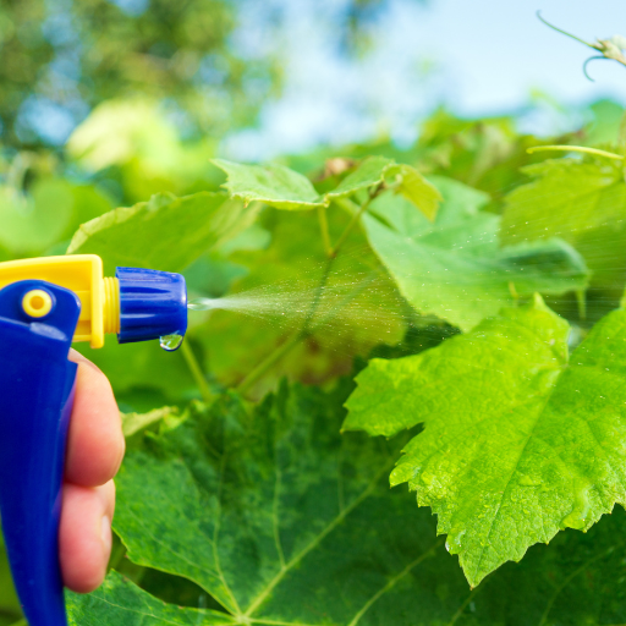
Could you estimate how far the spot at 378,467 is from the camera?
Roughly 13.0 in.
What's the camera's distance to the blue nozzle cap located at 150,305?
Around 10.0 in.
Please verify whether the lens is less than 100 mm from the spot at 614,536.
no
